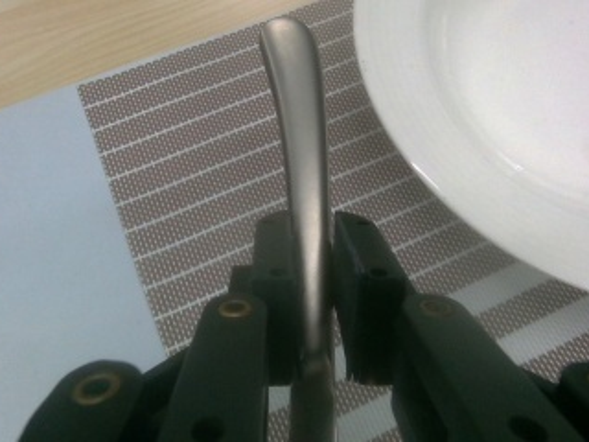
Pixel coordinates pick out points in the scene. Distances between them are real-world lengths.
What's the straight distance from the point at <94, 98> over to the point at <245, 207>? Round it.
9 cm
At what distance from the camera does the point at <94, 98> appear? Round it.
18 cm
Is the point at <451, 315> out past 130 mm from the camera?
no
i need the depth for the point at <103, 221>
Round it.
16 cm
